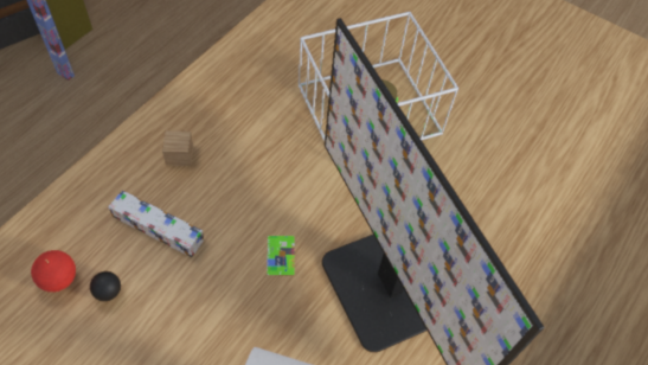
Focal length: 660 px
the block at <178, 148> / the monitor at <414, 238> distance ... 0.58 m
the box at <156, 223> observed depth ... 1.28 m
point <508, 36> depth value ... 1.67 m
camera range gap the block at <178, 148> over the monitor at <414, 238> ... 0.34 m
